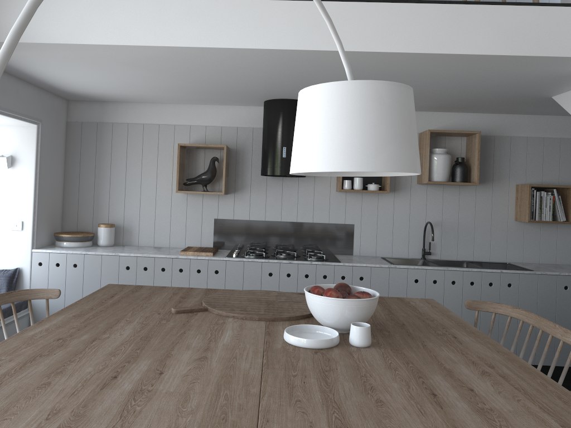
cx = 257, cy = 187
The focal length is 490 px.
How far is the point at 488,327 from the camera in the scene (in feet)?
13.4

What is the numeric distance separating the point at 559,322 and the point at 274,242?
250 cm

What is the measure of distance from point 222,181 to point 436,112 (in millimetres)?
2145

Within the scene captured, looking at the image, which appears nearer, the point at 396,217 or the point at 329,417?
the point at 329,417

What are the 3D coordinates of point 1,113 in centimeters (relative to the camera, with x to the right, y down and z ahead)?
(-193, -56, 371)

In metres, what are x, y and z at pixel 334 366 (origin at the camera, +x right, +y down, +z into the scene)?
(0.26, 0.59, 1.63)

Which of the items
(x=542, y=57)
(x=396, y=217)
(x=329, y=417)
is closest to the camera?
(x=329, y=417)

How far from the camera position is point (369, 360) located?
1.71 metres

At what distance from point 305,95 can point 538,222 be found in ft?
12.0

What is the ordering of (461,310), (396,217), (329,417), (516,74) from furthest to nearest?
1. (396,217)
2. (461,310)
3. (516,74)
4. (329,417)

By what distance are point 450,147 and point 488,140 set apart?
36 centimetres

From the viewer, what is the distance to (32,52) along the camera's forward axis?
10.2ft

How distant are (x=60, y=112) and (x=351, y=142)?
3879mm

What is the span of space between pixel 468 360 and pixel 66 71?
126 inches

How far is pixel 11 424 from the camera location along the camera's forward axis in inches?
45.3

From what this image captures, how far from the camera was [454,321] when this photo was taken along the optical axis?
90.2 inches

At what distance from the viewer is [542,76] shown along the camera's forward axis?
3231mm

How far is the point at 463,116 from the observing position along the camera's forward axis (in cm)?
469

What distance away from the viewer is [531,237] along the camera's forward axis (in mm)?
4642

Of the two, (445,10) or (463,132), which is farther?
(463,132)

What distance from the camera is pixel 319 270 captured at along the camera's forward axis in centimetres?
415

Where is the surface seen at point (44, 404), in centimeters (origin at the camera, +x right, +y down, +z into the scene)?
(-54, 56, 126)

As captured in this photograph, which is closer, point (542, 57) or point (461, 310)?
point (542, 57)
